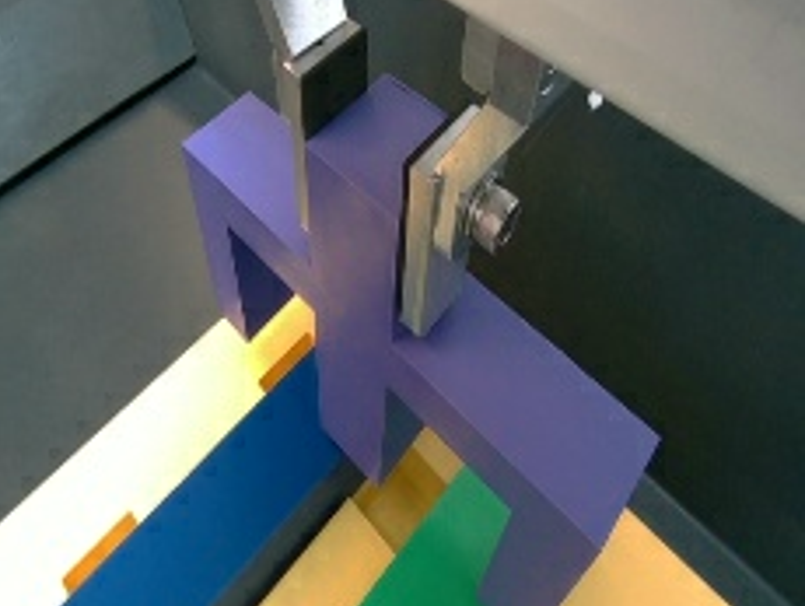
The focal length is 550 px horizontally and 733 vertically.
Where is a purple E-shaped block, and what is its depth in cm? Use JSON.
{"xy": [568, 460], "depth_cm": 13.3}
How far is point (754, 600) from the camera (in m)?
0.263
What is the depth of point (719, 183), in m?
0.225
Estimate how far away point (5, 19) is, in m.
0.399
